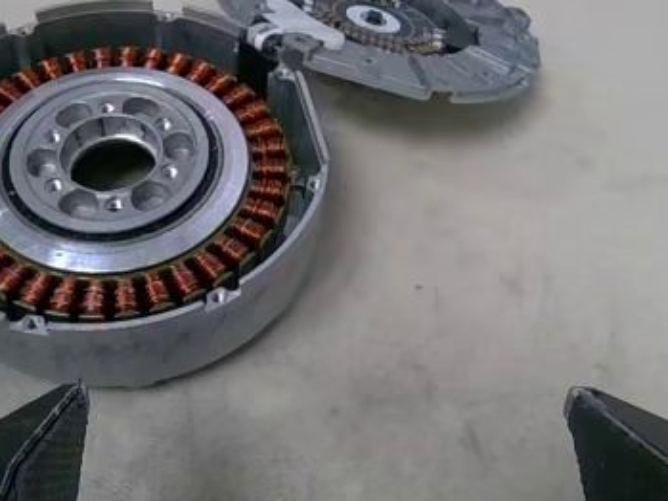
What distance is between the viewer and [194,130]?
15.6cm

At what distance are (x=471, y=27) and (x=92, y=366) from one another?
0.130 meters

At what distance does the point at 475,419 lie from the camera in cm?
14.7

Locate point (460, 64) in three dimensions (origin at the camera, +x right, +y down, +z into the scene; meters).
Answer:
(0.029, -0.043, 0.183)

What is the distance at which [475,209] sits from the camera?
0.589 feet

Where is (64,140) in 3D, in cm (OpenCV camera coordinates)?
(-5.5, -2.3, 15.0)

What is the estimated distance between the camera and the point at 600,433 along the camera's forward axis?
0.318 feet

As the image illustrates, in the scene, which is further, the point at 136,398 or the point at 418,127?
the point at 418,127

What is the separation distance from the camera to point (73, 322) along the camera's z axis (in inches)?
5.10

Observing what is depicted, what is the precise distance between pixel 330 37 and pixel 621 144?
0.078 m

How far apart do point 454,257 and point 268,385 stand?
0.052m

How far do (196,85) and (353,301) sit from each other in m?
0.058

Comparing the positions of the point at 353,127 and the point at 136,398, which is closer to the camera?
the point at 136,398

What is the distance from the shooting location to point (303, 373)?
0.150m

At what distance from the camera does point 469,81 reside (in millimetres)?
178

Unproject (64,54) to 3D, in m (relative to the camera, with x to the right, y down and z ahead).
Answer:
(-0.063, -0.046, 0.172)

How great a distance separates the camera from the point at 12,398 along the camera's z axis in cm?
13.7

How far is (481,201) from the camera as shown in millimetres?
181

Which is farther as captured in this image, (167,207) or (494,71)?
(494,71)

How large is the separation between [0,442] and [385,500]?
0.078m

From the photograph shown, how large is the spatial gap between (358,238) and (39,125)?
0.240 feet
